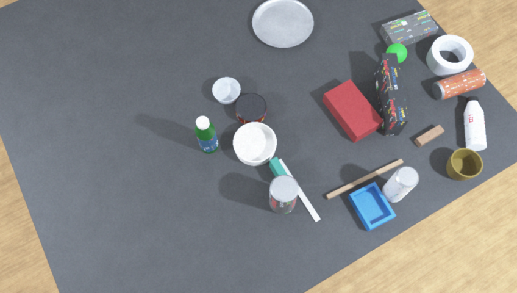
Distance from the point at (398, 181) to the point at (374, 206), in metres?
0.129
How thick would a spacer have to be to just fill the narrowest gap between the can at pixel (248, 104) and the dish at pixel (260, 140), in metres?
0.006
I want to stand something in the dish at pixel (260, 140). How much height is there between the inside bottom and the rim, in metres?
0.026
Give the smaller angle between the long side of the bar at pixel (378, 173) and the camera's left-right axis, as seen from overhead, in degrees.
26
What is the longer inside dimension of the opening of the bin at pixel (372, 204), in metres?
0.082
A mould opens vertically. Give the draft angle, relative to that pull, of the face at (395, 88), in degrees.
90
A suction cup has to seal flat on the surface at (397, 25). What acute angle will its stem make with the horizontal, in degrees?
90
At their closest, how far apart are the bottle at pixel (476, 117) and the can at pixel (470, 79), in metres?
0.018
